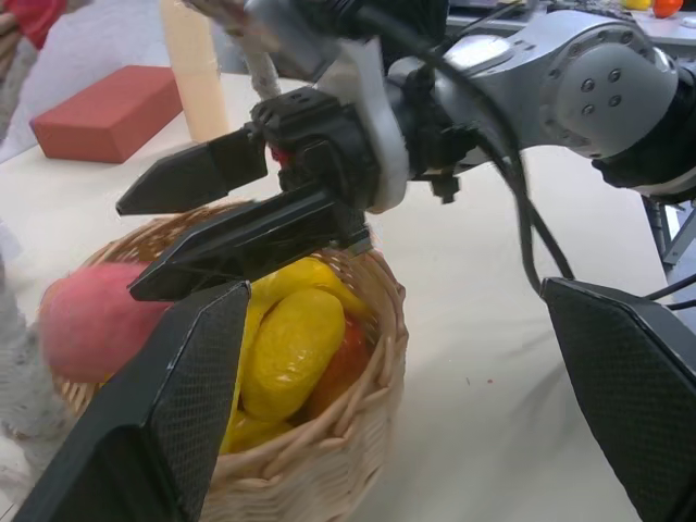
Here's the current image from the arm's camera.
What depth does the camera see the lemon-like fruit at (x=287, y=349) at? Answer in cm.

23.0

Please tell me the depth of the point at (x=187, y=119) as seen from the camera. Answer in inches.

23.6

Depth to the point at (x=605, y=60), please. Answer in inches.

6.9

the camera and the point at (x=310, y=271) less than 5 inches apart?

no

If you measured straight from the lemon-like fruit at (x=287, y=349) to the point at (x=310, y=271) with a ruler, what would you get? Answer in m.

0.060

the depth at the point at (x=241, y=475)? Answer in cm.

15.3

